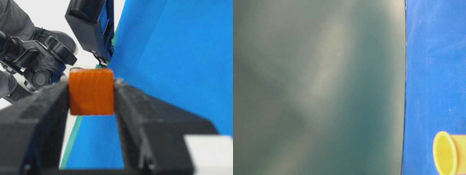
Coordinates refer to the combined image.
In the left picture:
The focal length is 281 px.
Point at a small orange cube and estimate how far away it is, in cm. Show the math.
Position in the image: (91, 92)
Opposite edges: (90, 69), (92, 115)
Apparent span = √((92 − 90)² + (115 − 69)²) = 46 px
Real span ≈ 2.6 cm
Depth = focal length × real span ÷ apparent span = 281 × 2.6 ÷ 46 = 15.9 cm
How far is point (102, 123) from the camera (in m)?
0.436
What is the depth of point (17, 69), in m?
0.333
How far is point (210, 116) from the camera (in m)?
0.418
